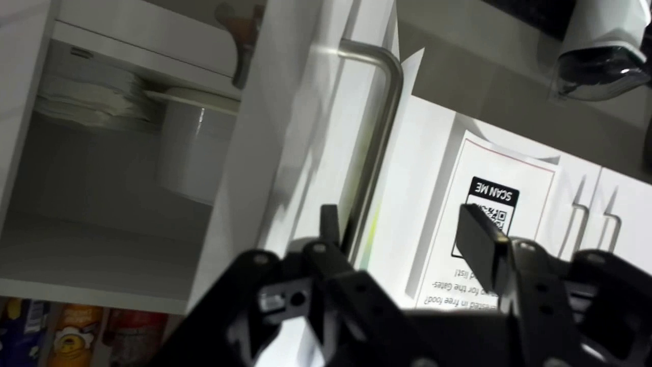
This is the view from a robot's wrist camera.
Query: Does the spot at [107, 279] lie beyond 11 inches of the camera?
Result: yes
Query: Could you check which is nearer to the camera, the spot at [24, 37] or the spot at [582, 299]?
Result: the spot at [582, 299]
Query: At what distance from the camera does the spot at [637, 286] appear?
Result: 4.0 inches
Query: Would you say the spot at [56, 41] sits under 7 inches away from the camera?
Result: no
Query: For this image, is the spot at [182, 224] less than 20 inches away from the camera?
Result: no
